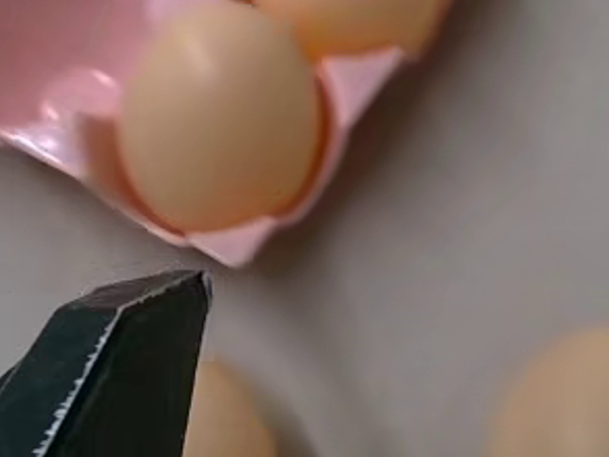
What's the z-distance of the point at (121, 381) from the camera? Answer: The depth is 71 mm.
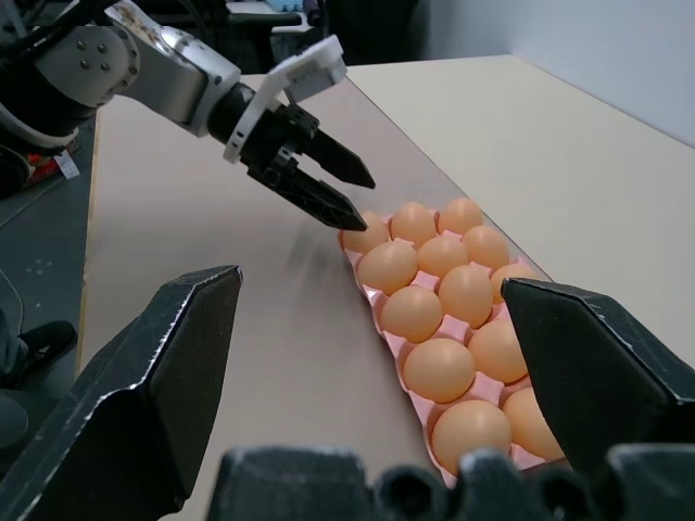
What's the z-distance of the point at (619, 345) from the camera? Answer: The depth is 65 mm.
